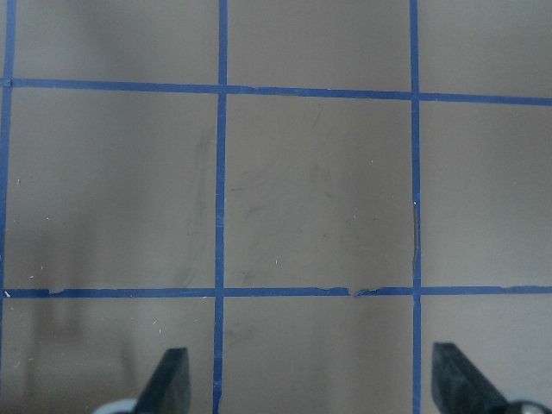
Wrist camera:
The point at (446, 185) is at a depth of four hundred ninety-two millimetres.
Seen from the camera, the point at (469, 310) lies at a depth of four hundred ninety-one millimetres.
The distance between the lens and the point at (505, 334) is four hundred ninety-four millimetres.
In camera coordinates, the point at (278, 76) has a depth of four hundred seventy-seven millimetres.
Seen from the camera, the point at (338, 230) lies at a depth of four hundred seventy-nine millimetres.
Relative to the camera, the point at (486, 71) sits at a depth of five hundred one millimetres.
